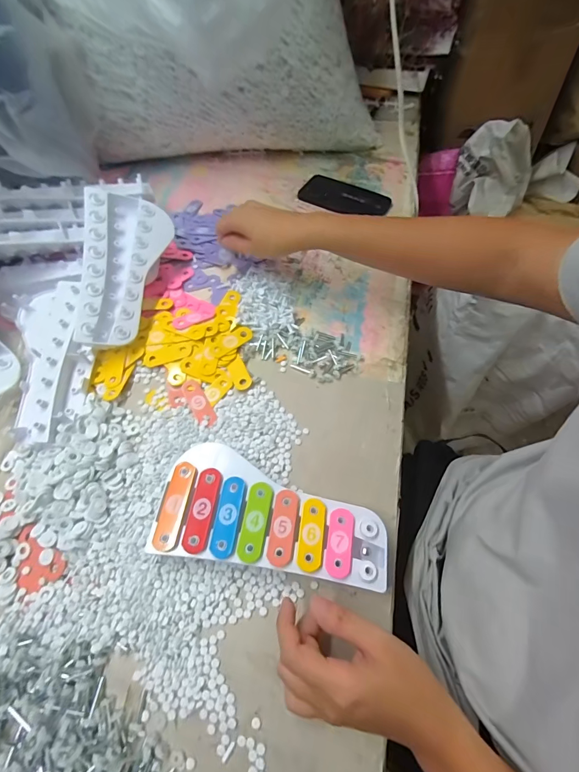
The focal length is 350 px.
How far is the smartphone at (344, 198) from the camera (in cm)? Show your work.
Opposite edges: (301, 187), (388, 212)
Physical span across the view ≈ 16.6 cm
Span in pixels = √((388 − 301)² + (212 − 187)²) = 91 px
Distance = focal length × physical span / span in pixels = 350 × 16.6 / 91 = 63.8 cm
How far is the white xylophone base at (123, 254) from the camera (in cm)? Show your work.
Opposite edges: (131, 183), (118, 347)
Physical span across the view ≈ 22.8 cm
Span in pixels = √((131 − 118)² + (347 − 183)²) = 165 px
Distance = focal length × physical span / span in pixels = 350 × 22.8 / 165 = 48.4 cm
